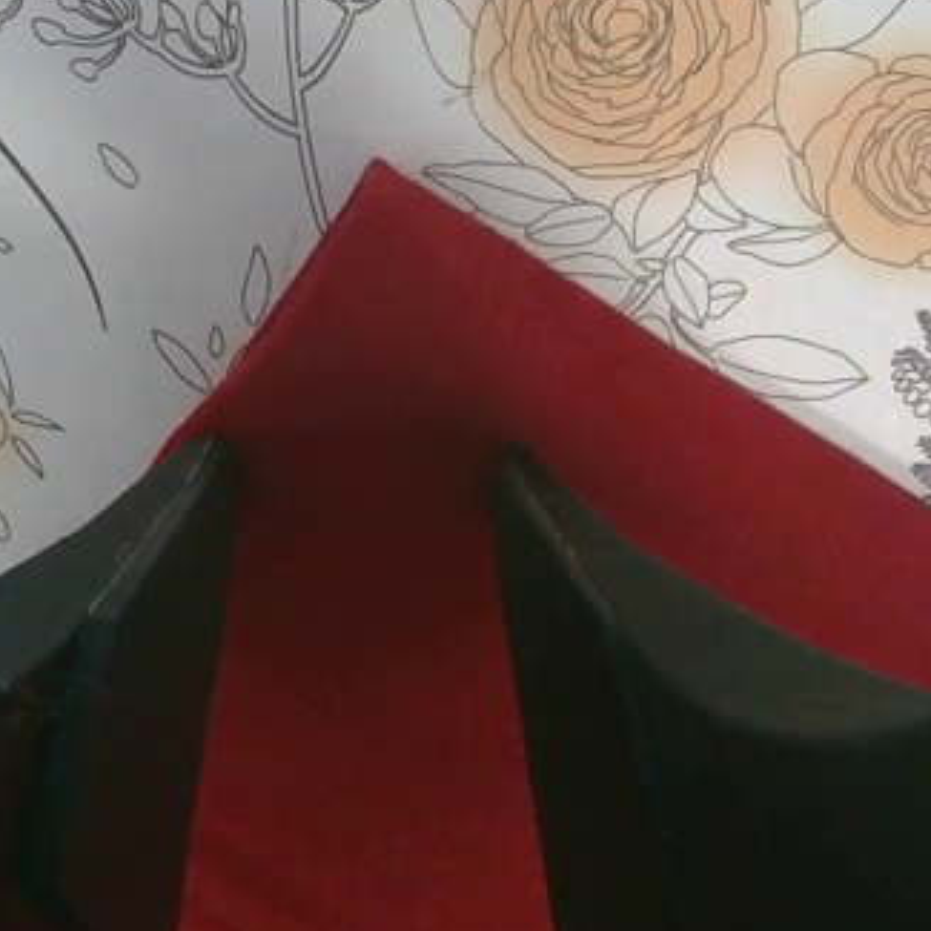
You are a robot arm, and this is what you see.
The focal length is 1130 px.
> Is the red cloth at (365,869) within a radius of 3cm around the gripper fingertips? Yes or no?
No.
